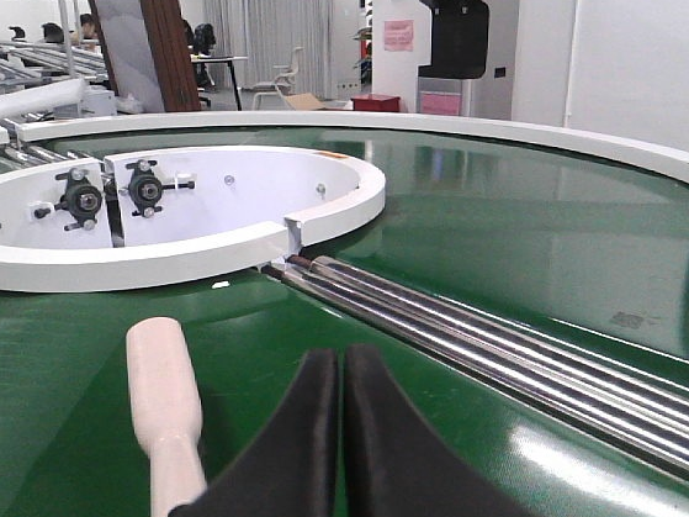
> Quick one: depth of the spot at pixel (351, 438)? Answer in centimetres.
9.6 cm
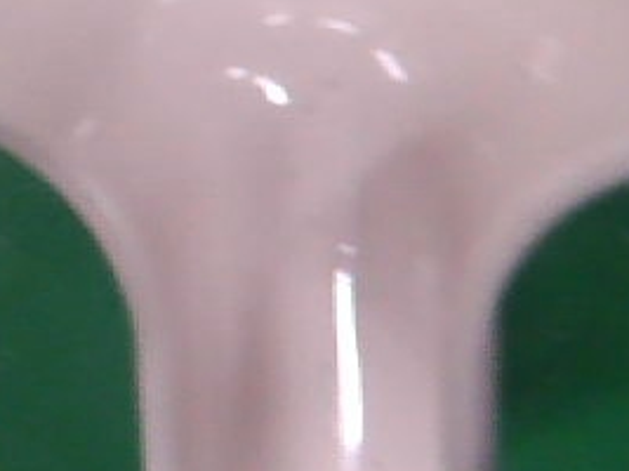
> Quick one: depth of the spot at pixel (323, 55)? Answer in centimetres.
12.4 cm
